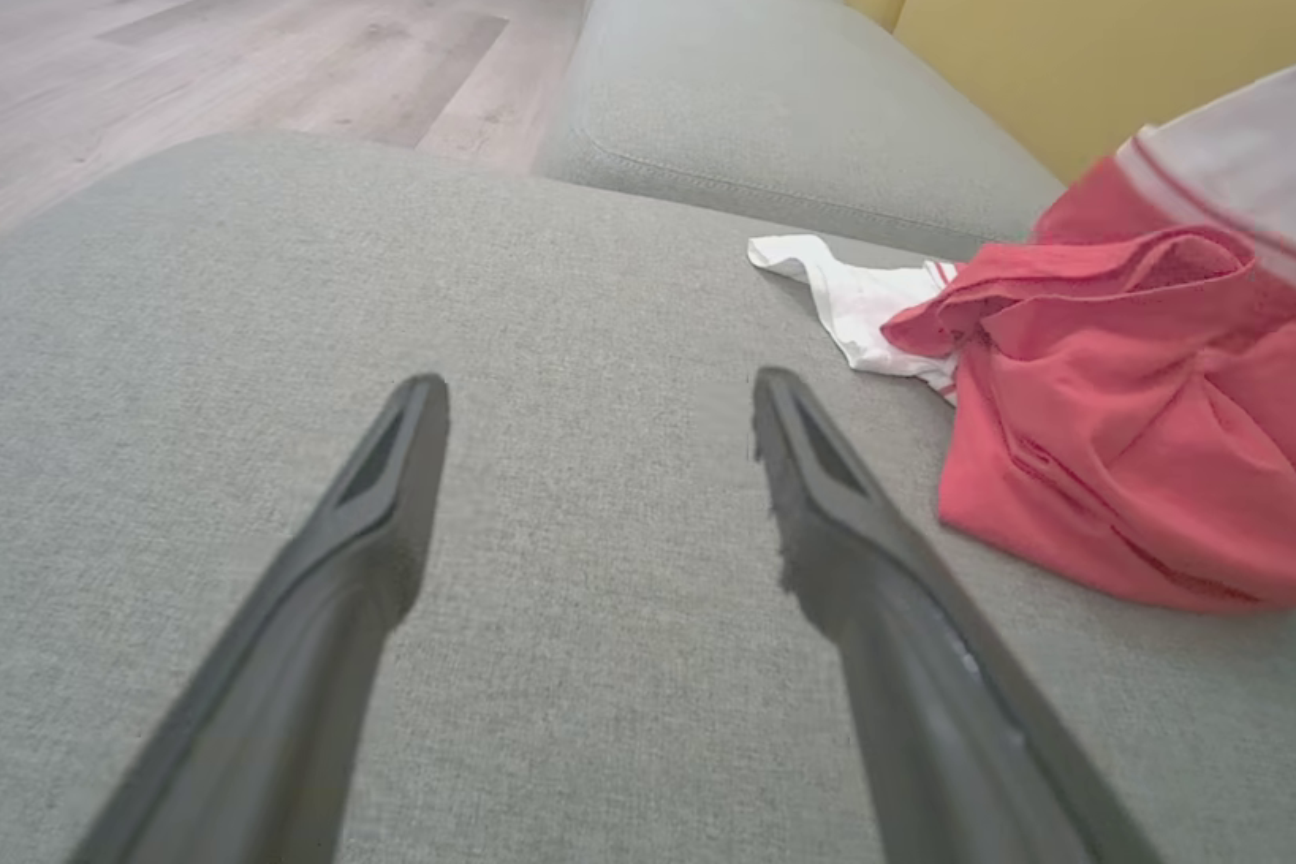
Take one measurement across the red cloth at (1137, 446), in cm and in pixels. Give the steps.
True span ≈ 12.9 cm
Opposite edges: (1062, 573), (1253, 254)
Apparent span = √((1253 - 1062)² + (573 - 254)²) = 372 px
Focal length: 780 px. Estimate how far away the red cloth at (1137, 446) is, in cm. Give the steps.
Distance from the camera = focal length · true span / apparent span = 780 · 12.9 / 372 = 27.0 cm
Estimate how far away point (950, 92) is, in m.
1.058
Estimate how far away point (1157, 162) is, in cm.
31.0
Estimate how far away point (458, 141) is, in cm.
147.3
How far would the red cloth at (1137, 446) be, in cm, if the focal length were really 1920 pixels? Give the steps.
Distance from the camera = focal length · true span / apparent span = 1920 · 12.9 / 372 = 66.6 cm
